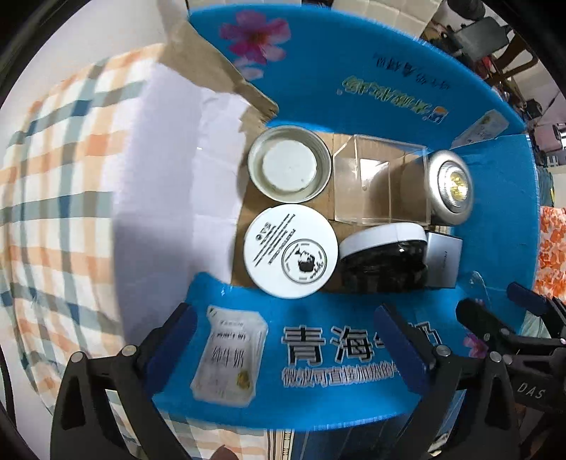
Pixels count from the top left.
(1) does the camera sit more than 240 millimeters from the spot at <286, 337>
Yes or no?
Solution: no
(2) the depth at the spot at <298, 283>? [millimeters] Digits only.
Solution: 139
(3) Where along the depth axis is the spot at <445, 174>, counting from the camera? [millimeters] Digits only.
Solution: 133
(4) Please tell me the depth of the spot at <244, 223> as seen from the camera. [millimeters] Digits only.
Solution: 175
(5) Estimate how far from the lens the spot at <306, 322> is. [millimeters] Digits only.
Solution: 138
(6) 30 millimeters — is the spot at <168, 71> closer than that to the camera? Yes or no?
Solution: no
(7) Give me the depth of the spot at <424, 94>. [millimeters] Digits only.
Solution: 131
